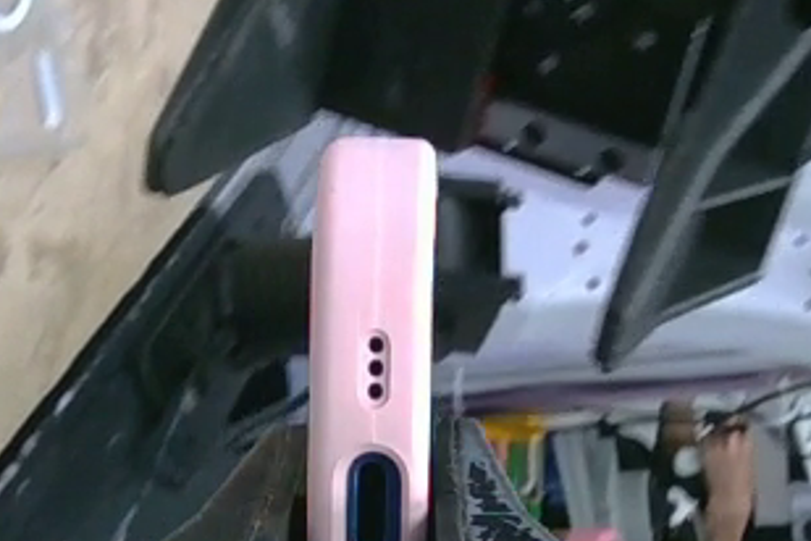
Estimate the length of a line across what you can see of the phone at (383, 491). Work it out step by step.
Actual size ≈ 1.1 cm
Endpoints: (308, 490), (429, 493)
Apparent size = √((429 − 308)² + (493 − 490)²) = 121 px
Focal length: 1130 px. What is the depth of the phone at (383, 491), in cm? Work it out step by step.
Depth = focal length × actual size / apparent size = 1130 × 1.1 / 121 = 10.3 cm
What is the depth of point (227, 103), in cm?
23.2
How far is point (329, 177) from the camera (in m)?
0.11
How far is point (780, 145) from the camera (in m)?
0.24
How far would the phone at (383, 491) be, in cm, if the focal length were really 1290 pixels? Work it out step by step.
Depth = focal length × actual size / apparent size = 1290 × 1.1 / 121 = 11.7 cm
